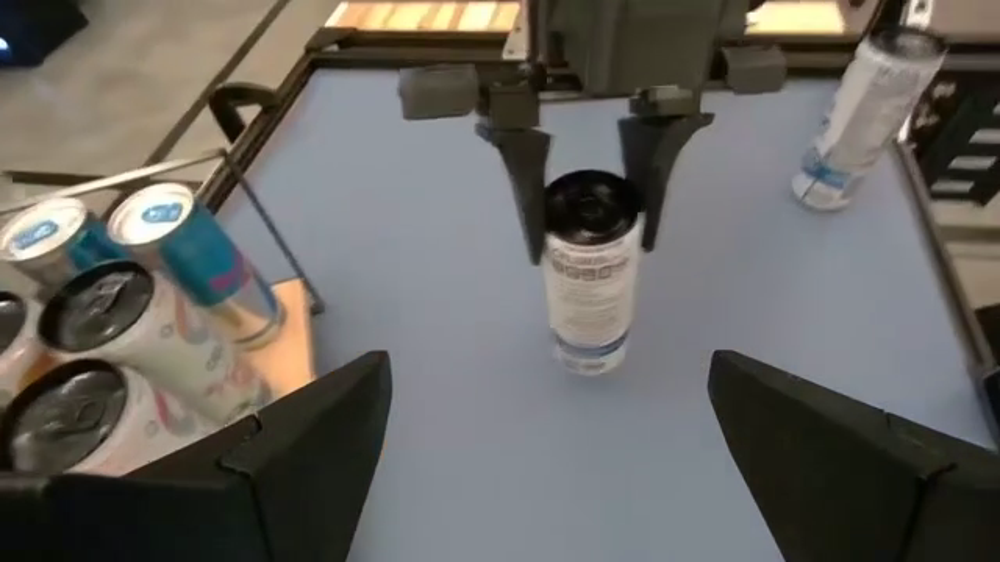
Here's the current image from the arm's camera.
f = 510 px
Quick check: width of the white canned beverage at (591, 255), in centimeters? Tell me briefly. 5.6 cm
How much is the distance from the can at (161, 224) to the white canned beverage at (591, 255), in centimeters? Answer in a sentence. I get 25.8 cm.
